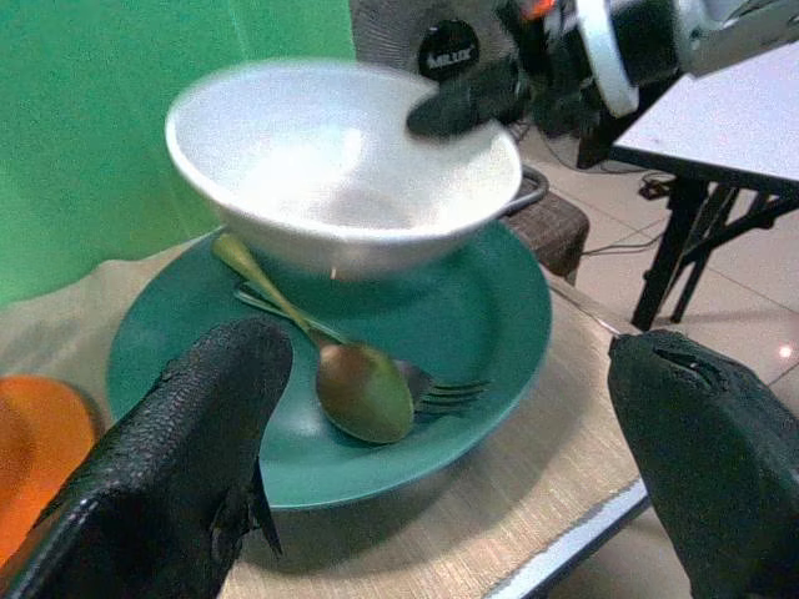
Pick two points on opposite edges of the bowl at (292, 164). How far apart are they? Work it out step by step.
Real span ≈ 16.1 cm
Edges: (170, 153), (518, 186)
Span in the image = √((518 − 170)² + (186 − 153)²) = 350 px
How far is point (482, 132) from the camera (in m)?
0.280
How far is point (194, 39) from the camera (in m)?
0.319
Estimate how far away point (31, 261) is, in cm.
33.4
